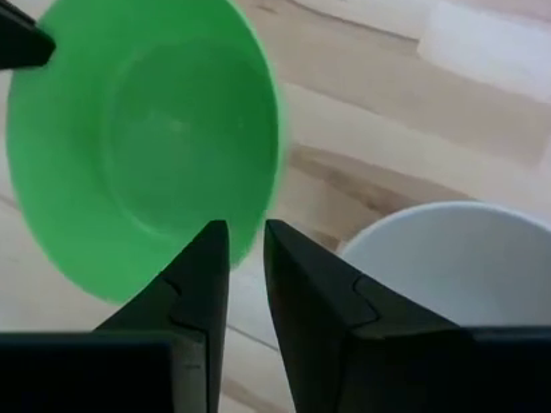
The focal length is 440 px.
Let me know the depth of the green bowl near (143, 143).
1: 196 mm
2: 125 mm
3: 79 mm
1
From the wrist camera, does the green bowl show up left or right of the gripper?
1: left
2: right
1
